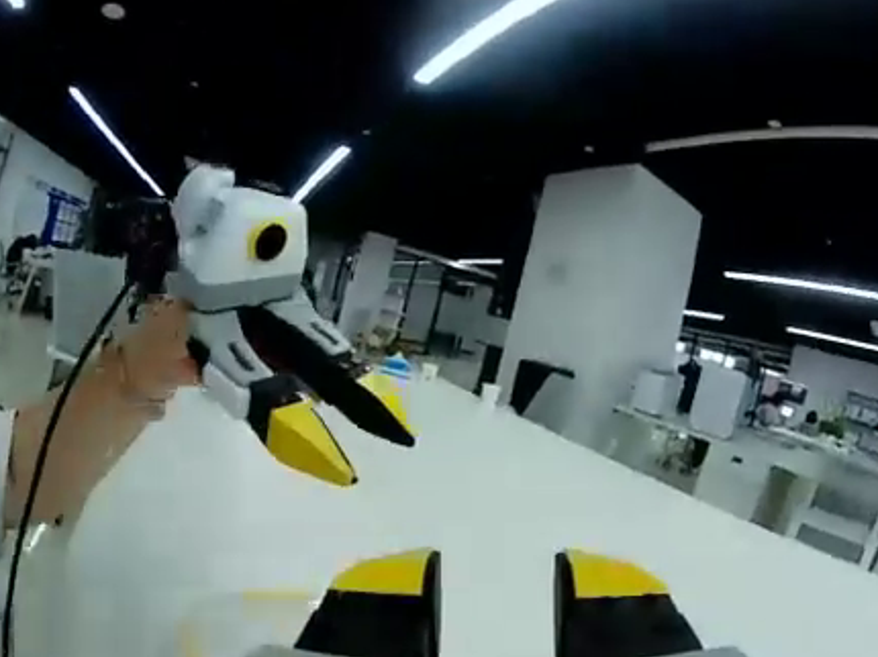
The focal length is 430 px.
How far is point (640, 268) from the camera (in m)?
3.08
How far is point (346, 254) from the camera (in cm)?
523.3
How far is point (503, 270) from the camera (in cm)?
417.3
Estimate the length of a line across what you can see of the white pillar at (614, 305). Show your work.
True size ≈ 139.6 cm
Edge pixels: (522, 282), (680, 322)
Size in pixels = √((680 − 522)² + (322 − 282)²) = 163 px
